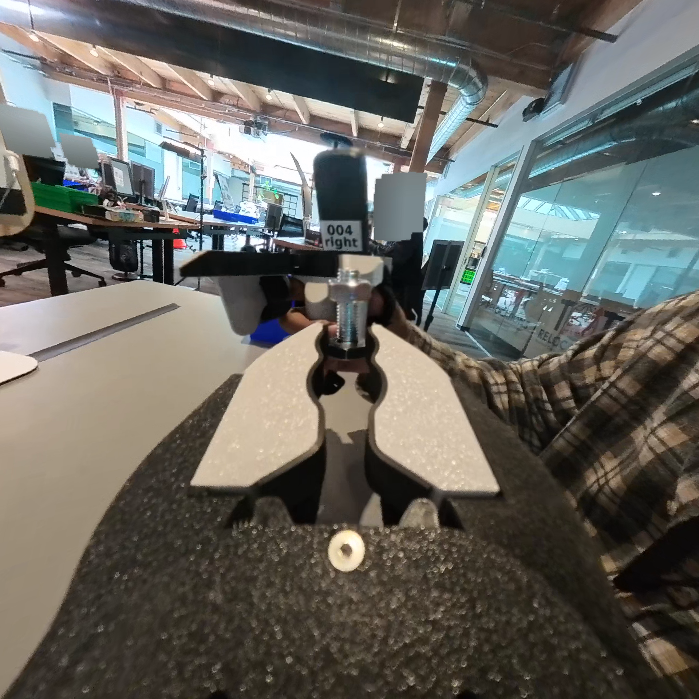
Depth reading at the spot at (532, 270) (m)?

The depth is 3.17m.

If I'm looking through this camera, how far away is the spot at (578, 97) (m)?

Around 2.76m.

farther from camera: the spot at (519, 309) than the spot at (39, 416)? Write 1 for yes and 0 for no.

1

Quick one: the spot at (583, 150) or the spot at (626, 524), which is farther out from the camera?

The spot at (583, 150).

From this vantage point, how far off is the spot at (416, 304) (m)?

Somewhere near 2.22m.

